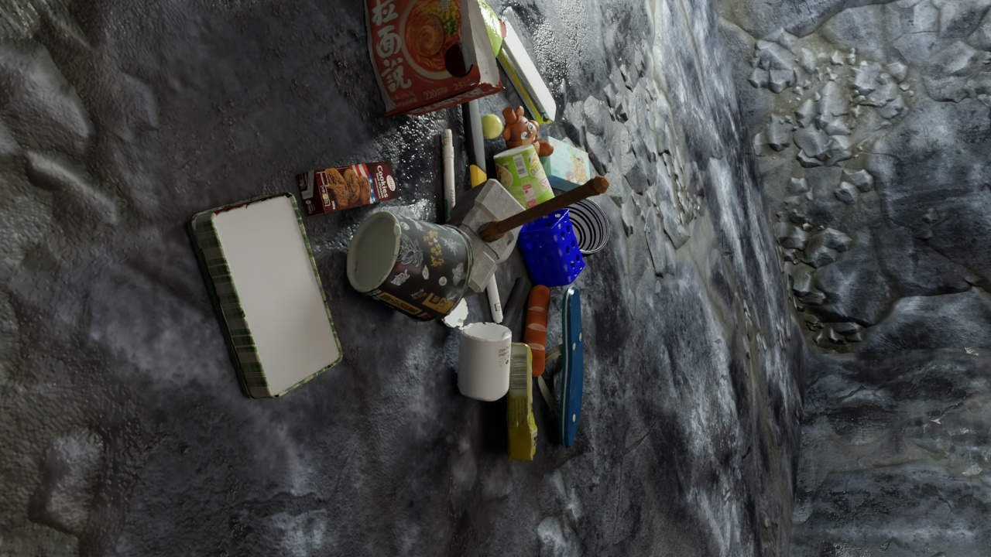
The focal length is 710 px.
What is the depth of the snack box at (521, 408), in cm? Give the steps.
Edges: (518, 342), (523, 460)
Actual span ≈ 18.8 cm
Span in the image = √((523 - 518)² + (460 - 342)²) = 118 px
Distance from the camera = focal length × actual span / span in the image = 710 × 18.8 / 118 = 113.1 cm
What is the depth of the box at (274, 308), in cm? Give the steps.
Edges: (236, 203), (295, 388)
Actual span ≈ 20.8 cm
Span in the image = √((295 - 236)² + (388 - 203)²) = 194 px
Distance from the camera = focal length × actual span / span in the image = 710 × 20.8 / 194 = 76.1 cm
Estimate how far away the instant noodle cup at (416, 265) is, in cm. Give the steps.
Edges: (347, 253), (468, 280)
Actual span ≈ 15.6 cm
Span in the image = √((468 - 347)² + (280 - 253)²) = 124 px
Distance from the camera = focal length × actual span / span in the image = 710 × 15.6 / 124 = 89.3 cm
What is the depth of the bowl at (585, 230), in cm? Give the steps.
Edges: (582, 199), (599, 251)
Actual span ≈ 10.3 cm
Span in the image = √((599 - 582)² + (251 - 199)²) = 55 px
Distance from the camera = focal length × actual span / span in the image = 710 × 10.3 / 55 = 133.0 cm
